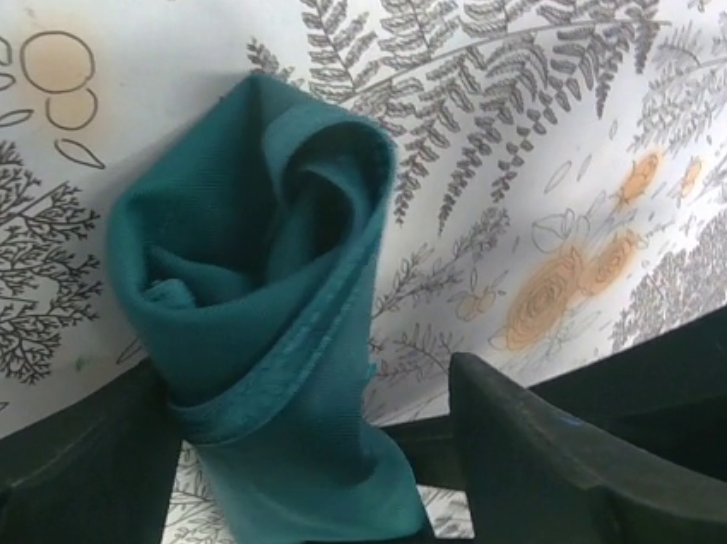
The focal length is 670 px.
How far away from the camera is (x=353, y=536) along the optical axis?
15.9 centimetres

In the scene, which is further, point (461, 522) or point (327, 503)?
point (461, 522)

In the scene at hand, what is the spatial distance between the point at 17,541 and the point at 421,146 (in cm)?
12.4

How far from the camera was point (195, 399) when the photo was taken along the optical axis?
0.12m

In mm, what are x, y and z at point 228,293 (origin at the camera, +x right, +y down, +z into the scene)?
(-25, 4, 125)

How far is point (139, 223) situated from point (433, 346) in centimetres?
12.4

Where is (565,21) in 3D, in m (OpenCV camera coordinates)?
(0.052, -0.064, 0.176)

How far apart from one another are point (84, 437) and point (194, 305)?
35 millimetres

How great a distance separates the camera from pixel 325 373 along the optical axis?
0.406ft

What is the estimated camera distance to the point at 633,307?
319 mm

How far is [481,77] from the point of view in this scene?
0.17 metres

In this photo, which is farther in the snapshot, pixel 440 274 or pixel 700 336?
pixel 440 274

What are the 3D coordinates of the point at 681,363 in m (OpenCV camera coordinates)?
(0.072, 0.021, 0.156)

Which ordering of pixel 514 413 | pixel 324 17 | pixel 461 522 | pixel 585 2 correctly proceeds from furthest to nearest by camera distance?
pixel 461 522
pixel 585 2
pixel 324 17
pixel 514 413

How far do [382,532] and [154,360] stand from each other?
73 millimetres

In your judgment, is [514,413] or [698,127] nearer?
[514,413]

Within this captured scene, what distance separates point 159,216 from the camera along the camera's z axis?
119 millimetres

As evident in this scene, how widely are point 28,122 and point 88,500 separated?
0.06m

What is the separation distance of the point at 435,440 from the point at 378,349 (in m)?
0.04

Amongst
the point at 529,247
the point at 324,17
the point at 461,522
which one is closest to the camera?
the point at 324,17

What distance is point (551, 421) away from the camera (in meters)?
0.10

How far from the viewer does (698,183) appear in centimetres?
29.1

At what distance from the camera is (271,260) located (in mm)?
128
